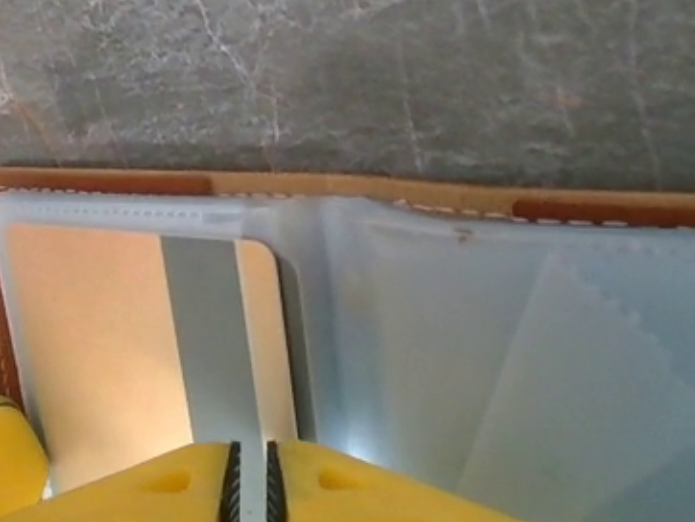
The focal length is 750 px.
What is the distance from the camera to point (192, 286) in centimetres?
10.2

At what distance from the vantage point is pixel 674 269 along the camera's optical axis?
7.2 centimetres

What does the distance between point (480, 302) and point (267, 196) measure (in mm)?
33

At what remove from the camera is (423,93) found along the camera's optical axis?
8.8 cm

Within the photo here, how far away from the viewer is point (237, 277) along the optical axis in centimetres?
9.7

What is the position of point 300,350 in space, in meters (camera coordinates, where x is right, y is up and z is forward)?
(-0.006, -0.011, 0.096)

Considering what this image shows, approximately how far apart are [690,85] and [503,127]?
19 mm

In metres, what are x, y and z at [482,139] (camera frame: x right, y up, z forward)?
(0.015, 0.014, 0.086)

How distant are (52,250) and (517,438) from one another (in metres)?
0.075

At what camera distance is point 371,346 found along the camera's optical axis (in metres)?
0.090

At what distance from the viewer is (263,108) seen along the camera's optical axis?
9.9 cm

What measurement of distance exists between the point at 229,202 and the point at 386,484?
4.0 cm

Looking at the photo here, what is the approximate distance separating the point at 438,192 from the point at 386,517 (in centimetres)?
3.7

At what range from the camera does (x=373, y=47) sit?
89mm

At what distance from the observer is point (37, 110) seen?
4.75 inches

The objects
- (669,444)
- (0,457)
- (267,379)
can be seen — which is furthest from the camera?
(0,457)

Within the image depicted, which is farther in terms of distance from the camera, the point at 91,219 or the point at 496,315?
the point at 91,219

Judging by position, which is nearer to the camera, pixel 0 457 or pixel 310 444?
pixel 310 444

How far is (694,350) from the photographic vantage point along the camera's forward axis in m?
0.074

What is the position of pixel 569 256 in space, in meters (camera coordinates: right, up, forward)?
(0.021, 0.001, 0.076)

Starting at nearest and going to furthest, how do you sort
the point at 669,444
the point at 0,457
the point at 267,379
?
1. the point at 669,444
2. the point at 267,379
3. the point at 0,457

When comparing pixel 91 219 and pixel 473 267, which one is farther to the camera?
pixel 91 219

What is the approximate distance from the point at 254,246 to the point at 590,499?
4.6 centimetres
